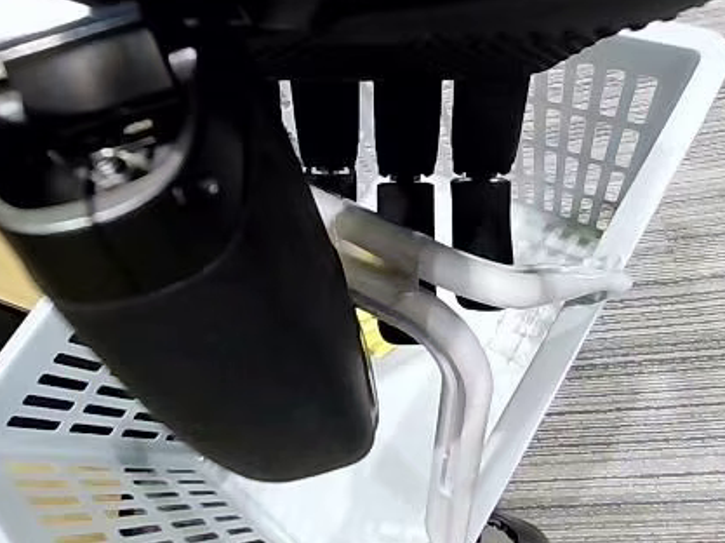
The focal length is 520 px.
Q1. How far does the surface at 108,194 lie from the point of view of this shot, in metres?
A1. Roughly 0.053 m.

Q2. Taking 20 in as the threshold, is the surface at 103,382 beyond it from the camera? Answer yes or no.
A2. No.

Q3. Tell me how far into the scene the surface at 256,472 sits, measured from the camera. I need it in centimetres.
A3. Roughly 9.9 cm.

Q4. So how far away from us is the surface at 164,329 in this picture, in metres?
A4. Roughly 0.064 m.

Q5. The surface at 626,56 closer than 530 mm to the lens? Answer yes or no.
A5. Yes.

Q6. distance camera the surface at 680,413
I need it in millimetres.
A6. Roughly 551 mm.

